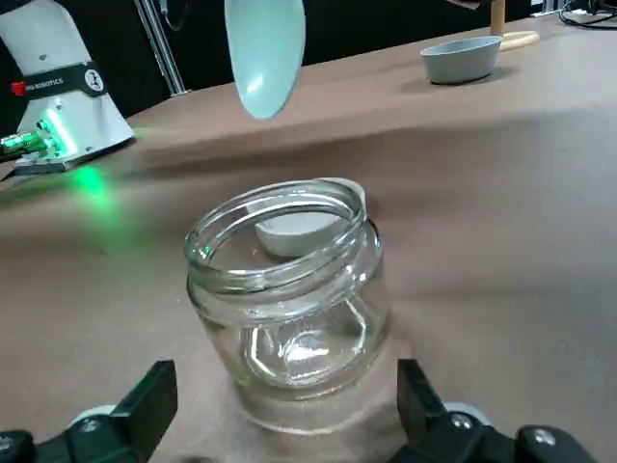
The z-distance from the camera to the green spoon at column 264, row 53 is 0.362 m.
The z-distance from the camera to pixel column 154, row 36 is 1.247 m.
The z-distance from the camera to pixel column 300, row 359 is 0.164 m.
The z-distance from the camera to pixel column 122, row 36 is 1.140 m.
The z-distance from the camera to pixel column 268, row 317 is 0.158 m.
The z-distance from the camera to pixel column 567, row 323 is 0.162 m.
